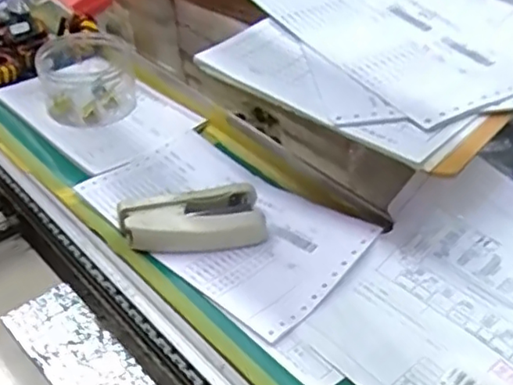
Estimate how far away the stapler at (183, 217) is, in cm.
50.3
